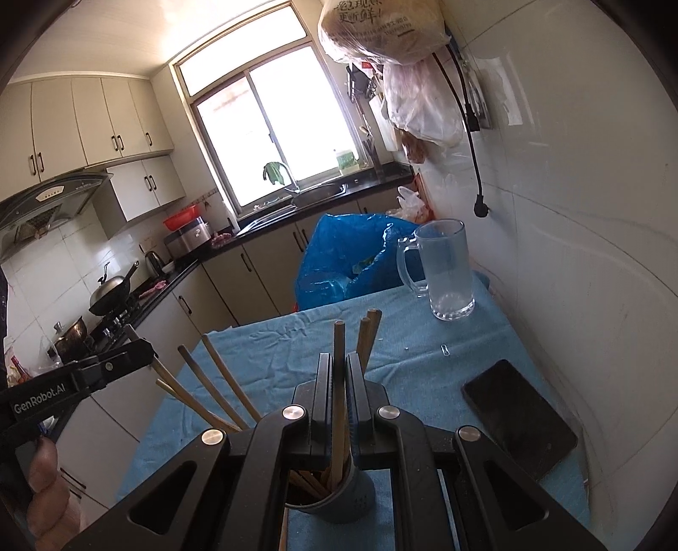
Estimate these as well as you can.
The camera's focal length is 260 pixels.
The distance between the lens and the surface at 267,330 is 57.7 cm.
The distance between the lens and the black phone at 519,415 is 21.2 cm.
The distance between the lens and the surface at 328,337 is 48.3 cm.
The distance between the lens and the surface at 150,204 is 146.0 cm.
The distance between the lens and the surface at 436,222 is 38.9 cm.
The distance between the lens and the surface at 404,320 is 44.6 cm.
